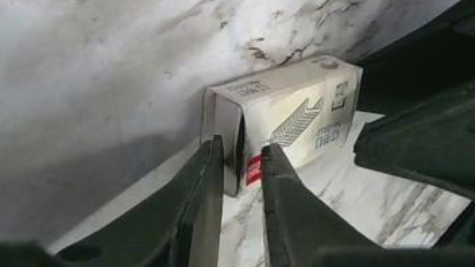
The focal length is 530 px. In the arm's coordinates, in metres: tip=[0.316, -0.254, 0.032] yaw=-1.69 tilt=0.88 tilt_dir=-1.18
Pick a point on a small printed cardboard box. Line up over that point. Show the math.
Small printed cardboard box: at (297, 107)
Going straight down, the gripper lands at: (238, 152)
Gap right in the picture ≈ 0.025 m
Gap up in the picture ≈ 0.005 m
Picture right, in the arm's axes = (cos(yaw), sin(yaw)) = (cos(-1.69), sin(-1.69)) = (-0.119, -0.993)
Picture up, in the arm's axes = (-sin(yaw), cos(yaw)) = (0.993, -0.119)
Move = gap right · picture right + gap up · picture up = 0.025 · (-0.119, -0.993) + 0.005 · (0.993, -0.119) = (0.002, -0.025) m
Goal = tip + move = (0.316, -0.254) + (0.002, -0.025) = (0.318, -0.279) m
Length of the move = √(0.002² + (-0.025)²) = 0.025 m
Lined up already (within 0.02 m)? 0.025 ≥ 0.02, so no
